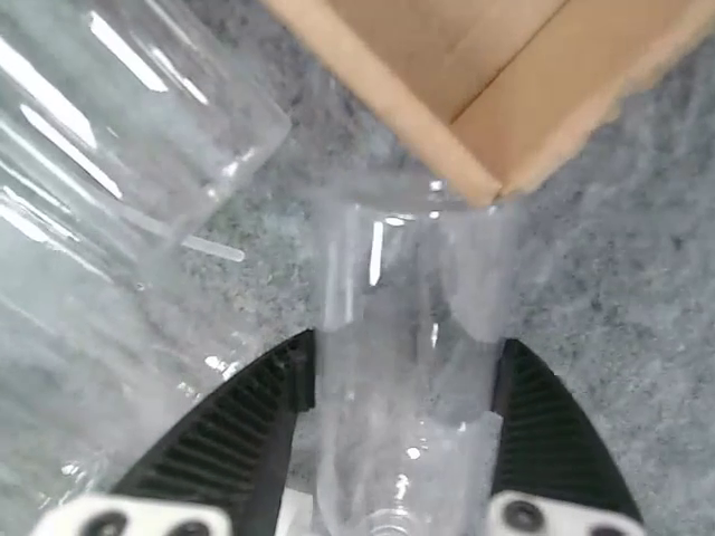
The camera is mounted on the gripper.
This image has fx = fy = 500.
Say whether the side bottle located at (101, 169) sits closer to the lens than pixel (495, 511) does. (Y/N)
N
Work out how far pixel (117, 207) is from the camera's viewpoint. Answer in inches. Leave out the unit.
4.9
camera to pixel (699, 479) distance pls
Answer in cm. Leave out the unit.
15.9
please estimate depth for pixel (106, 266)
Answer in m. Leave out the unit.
0.128
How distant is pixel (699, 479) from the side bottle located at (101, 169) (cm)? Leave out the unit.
19.5
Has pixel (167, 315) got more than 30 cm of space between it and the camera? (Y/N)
N
